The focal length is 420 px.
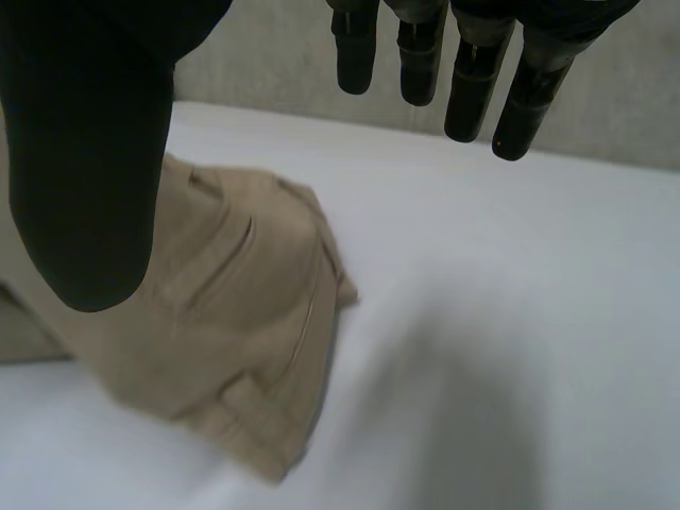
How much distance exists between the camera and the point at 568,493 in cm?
18.6

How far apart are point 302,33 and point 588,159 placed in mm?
516

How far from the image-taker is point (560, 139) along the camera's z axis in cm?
62.0

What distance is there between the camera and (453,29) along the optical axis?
0.624m

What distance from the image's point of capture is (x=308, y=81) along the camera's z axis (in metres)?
0.780

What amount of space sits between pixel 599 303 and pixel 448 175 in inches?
11.27

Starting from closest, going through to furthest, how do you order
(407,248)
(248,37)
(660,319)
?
1. (660,319)
2. (407,248)
3. (248,37)

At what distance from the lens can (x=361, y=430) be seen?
0.729ft

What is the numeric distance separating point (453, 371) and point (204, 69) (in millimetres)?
856

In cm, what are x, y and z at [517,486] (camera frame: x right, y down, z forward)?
(8.3, 10.7, 18.8)

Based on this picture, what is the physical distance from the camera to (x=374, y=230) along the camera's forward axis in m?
0.415

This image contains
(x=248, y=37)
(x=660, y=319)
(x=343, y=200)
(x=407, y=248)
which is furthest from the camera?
(x=248, y=37)

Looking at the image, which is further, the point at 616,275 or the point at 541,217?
the point at 541,217

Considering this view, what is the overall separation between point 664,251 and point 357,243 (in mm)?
275

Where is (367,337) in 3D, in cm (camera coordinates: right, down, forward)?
(2.1, 5.8, 28.4)

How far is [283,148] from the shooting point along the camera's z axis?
2.111 feet

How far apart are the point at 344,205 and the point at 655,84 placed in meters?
0.444

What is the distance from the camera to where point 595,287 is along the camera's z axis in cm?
32.1

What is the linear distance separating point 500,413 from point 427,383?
4.3 cm

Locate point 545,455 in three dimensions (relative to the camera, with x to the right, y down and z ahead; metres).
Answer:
(0.101, 0.099, 0.201)

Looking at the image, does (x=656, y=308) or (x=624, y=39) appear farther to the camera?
(x=624, y=39)

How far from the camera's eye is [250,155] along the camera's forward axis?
2.015 feet

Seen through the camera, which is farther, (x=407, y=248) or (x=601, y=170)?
(x=601, y=170)
